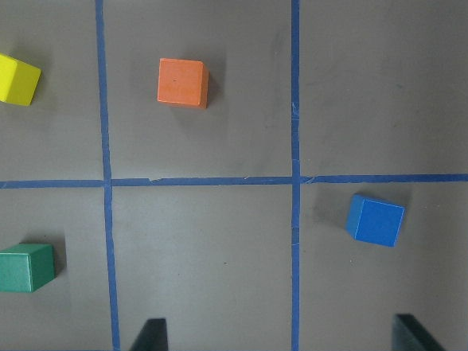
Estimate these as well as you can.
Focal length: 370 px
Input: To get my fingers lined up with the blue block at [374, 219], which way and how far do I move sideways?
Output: 13.0 centimetres right
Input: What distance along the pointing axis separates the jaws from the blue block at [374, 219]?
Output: 26.7 centimetres
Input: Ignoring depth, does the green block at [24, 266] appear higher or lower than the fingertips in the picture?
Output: Higher
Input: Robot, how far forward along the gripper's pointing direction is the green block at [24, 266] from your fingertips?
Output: 28.2 centimetres
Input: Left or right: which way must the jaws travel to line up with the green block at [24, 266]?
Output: Left
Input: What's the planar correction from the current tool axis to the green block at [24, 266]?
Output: 28.7 centimetres left and 6.5 centimetres down
